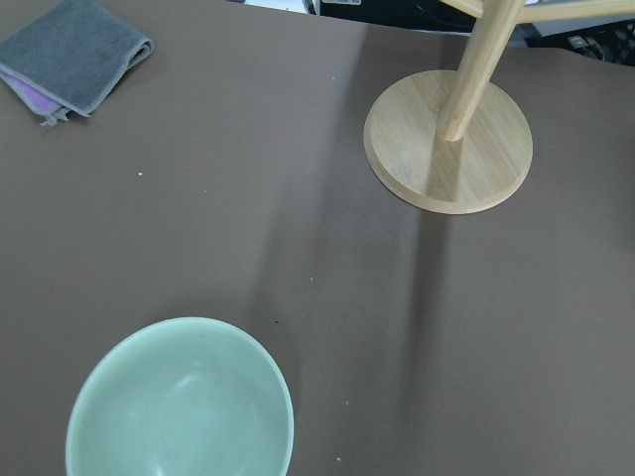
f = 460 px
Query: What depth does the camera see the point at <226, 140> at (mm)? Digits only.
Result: 423
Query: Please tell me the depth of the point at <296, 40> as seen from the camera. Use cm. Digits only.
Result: 47.3
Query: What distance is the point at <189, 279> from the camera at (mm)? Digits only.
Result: 369
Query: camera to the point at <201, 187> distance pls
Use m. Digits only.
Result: 0.403
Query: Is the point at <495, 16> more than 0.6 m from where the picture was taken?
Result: no
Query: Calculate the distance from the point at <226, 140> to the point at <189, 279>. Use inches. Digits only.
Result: 5.3
